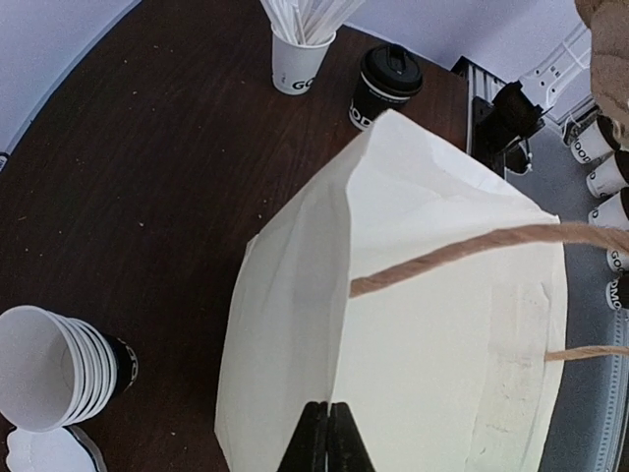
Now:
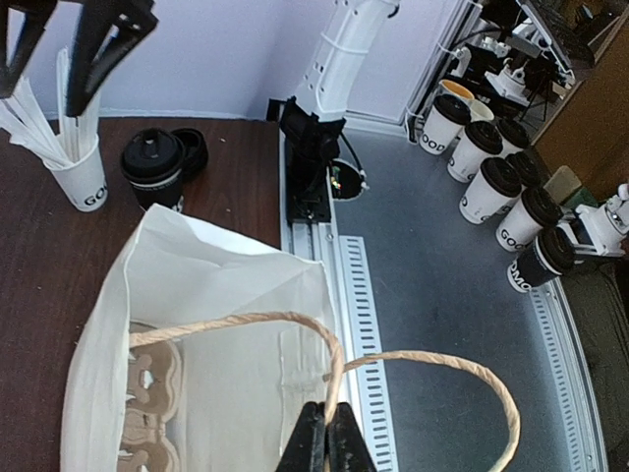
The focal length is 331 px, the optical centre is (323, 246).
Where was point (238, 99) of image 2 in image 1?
[433, 44]
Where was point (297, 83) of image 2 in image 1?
[491, 52]
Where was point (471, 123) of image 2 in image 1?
[620, 151]
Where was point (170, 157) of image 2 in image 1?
[415, 80]
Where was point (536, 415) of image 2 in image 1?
[590, 413]
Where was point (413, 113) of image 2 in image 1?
[574, 120]
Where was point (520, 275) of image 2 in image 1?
[617, 293]
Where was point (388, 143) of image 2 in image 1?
[548, 137]
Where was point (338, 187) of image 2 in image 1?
[509, 160]
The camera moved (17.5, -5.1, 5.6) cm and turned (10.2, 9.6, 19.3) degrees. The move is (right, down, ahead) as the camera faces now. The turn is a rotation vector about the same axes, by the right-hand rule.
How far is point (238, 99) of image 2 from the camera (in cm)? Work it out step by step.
In image 1: (433, 44)
Lens distortion: too large to triangulate
Estimated depth ≈ 64.2 cm
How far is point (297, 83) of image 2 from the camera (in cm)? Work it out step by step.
In image 1: (491, 52)
Lens distortion: too large to triangulate
Estimated depth ≈ 62.8 cm
